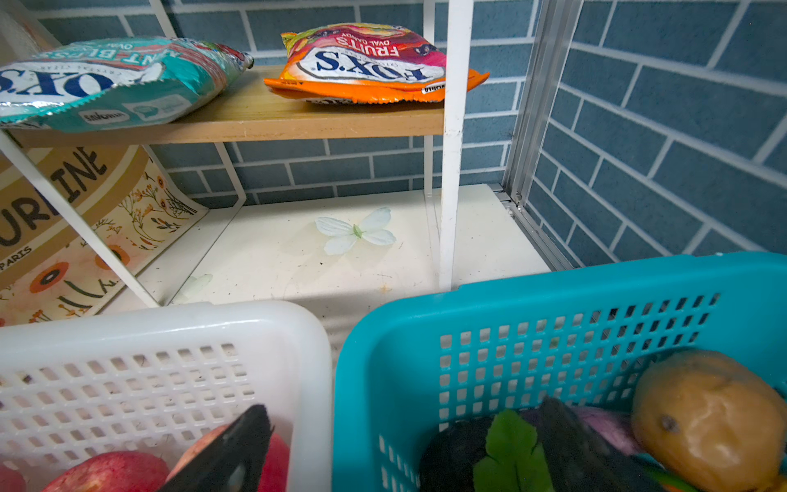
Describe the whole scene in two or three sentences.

Two plastic baskets, one white and one teal, stand side by side in the foreground; the white one holds red fruit, and the teal one holds a green leaf, a dark item and a rounded yellowish-brown item. Behind them is a white surface with a pale flower or butterfly design, and above it a wooden shelf with two bags of Fox's candy, one teal and one orange and red. The walls have a blue-grey brick pattern with light lines.

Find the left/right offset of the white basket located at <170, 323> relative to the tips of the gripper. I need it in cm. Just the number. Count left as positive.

+11.1

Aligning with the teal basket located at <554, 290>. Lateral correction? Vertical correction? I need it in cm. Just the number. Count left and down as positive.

-8.0, -1.0

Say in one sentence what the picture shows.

The picture shows a white basket and a teal basket of produce in front of a shelf holding two bags of candy, against a blue-grey brick-patterned wall.

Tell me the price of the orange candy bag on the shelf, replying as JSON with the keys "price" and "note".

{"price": null, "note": "The price can't be told from the photo."}

